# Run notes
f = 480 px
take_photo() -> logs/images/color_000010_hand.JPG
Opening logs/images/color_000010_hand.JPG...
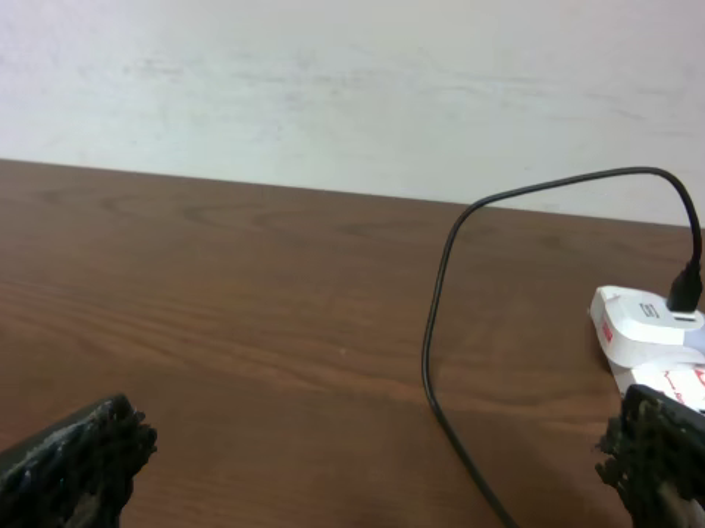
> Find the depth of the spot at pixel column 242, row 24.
Around 55.5 centimeters.
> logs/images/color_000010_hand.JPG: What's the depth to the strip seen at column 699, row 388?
Around 28.1 centimeters.
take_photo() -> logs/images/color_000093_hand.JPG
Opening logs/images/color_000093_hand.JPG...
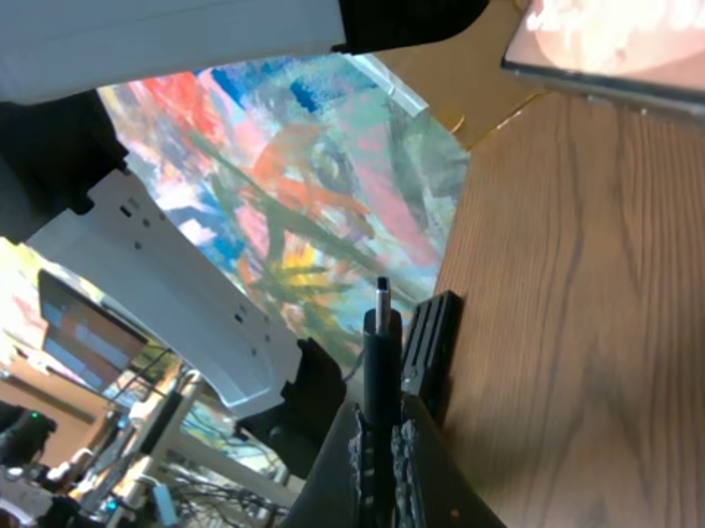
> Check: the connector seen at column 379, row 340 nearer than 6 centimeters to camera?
No.
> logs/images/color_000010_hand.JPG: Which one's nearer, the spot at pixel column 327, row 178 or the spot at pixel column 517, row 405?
The spot at pixel column 517, row 405 is closest.
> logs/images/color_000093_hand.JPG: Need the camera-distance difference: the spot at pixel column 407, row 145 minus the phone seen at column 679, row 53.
The gap is 82.9 centimeters.
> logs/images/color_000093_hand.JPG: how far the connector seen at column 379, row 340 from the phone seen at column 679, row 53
About 6.4 centimeters, straight-line.
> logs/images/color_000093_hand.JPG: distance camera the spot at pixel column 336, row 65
About 79.8 centimeters.
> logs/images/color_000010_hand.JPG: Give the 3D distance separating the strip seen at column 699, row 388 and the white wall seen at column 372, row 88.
The distance is about 44.2 centimeters.
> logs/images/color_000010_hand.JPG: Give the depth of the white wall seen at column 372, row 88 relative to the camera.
Depth: 56.4 centimeters.
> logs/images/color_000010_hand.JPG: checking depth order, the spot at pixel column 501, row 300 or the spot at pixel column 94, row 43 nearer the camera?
That's the spot at pixel column 501, row 300.
